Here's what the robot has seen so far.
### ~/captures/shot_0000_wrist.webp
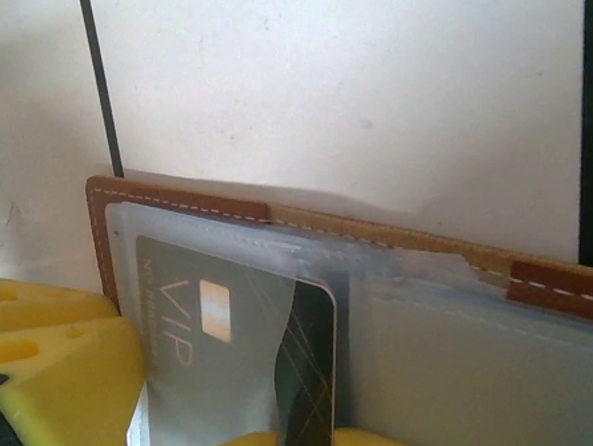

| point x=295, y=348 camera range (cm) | 9.2 |
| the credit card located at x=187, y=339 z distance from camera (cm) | 11.3 |
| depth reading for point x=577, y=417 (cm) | 6.7 |
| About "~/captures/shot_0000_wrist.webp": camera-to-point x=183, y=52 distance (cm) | 10.2 |
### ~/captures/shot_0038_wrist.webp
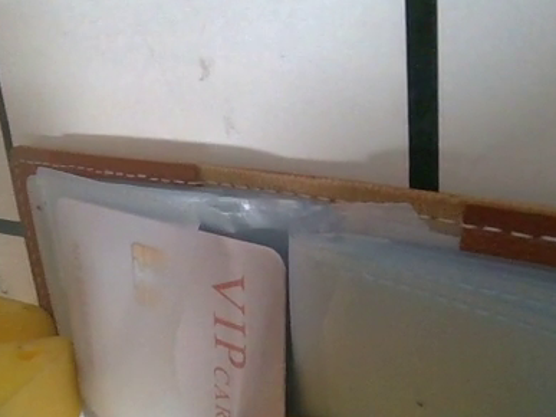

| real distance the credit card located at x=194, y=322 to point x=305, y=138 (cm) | 3.5 |
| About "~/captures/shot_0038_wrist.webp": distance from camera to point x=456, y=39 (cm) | 6.7 |
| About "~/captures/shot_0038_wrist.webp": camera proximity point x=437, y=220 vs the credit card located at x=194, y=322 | point x=437, y=220 |
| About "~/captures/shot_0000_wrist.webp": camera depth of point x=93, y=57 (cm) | 12.1 |
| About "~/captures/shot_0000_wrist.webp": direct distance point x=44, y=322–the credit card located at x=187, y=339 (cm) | 3.9 |
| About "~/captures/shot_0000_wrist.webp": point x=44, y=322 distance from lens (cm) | 12.5 |
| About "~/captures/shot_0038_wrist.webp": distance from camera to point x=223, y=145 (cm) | 9.2 |
